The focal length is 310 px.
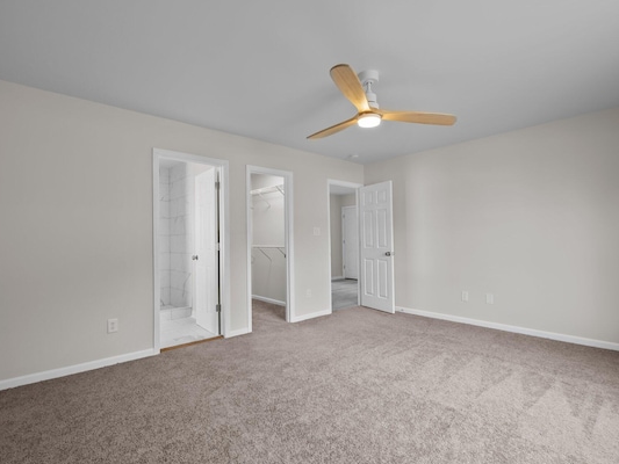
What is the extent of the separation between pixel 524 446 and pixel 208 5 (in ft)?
9.84

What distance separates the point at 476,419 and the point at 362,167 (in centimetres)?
424

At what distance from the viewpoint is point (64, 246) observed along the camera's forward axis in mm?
2778

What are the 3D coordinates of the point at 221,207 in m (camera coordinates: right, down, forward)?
(-1.06, -0.30, 3.85)

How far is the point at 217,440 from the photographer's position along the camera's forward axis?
1.78 metres

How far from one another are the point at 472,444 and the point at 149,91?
3477 mm

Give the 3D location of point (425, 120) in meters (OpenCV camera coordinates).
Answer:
(0.94, -0.90, 2.48)

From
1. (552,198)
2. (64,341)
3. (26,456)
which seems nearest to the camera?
(26,456)

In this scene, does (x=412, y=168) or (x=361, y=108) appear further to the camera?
(x=412, y=168)

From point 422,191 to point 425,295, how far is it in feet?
5.10

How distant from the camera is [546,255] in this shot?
3.47m

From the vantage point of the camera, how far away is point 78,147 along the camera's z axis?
2880 mm

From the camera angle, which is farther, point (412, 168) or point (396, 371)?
point (412, 168)

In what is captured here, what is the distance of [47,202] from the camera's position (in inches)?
107

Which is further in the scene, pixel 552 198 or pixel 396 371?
pixel 552 198

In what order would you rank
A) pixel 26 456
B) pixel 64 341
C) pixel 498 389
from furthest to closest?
1. pixel 64 341
2. pixel 498 389
3. pixel 26 456

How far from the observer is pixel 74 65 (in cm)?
239

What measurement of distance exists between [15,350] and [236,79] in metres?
2.79

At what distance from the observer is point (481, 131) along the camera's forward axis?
3.79 m

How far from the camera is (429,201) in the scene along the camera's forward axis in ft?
15.0

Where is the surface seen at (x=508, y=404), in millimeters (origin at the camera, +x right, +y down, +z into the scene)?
(1382, 1198, 2080)

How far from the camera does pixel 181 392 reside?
7.81 feet

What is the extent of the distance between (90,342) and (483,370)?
11.5 feet
